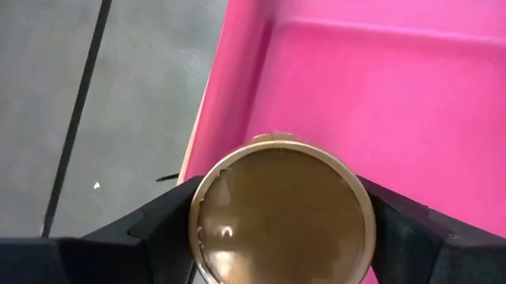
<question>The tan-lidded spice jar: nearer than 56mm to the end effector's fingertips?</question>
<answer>Yes.</answer>
